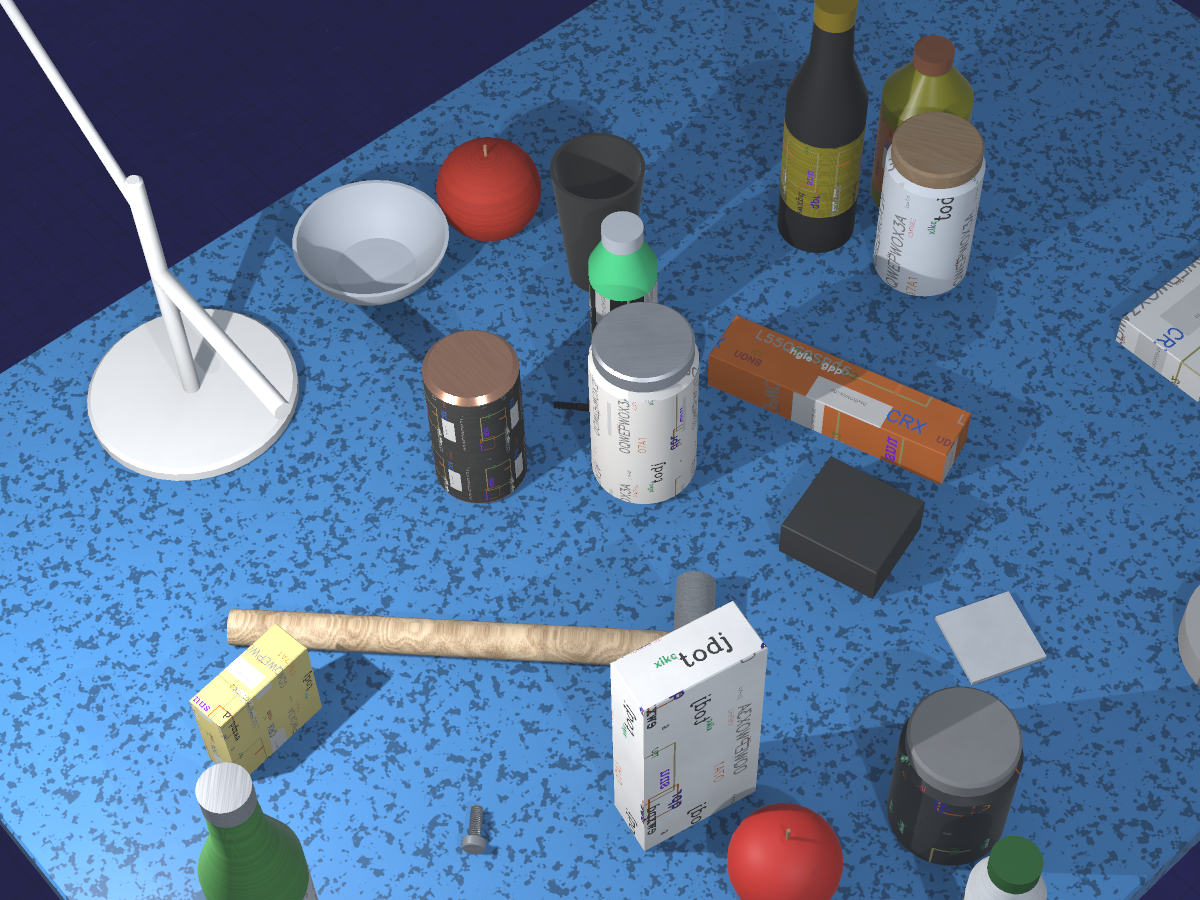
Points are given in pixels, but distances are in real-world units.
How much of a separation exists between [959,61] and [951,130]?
0.835 feet

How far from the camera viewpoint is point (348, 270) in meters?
1.633

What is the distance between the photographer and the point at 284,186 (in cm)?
282.3

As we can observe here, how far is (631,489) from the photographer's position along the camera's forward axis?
58.41 inches

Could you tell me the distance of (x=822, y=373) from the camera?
1524 mm

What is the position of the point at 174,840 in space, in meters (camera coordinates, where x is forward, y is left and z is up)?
(1.356, 0.273, -0.251)

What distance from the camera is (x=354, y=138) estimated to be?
2873 mm

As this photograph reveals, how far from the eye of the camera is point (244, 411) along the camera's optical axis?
1.542m

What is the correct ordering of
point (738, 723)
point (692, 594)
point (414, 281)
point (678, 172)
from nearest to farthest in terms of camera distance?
point (738, 723) → point (692, 594) → point (414, 281) → point (678, 172)

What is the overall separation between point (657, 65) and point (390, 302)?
1.117 feet

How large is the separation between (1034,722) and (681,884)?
0.261 metres

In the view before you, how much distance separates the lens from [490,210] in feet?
5.251

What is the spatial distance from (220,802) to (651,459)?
45.0cm

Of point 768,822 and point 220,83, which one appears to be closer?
point 768,822

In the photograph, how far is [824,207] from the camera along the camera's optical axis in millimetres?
1598

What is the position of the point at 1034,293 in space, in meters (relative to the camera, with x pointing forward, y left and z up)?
(1.611, -0.331, 0.119)

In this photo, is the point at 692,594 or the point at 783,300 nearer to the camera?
the point at 692,594
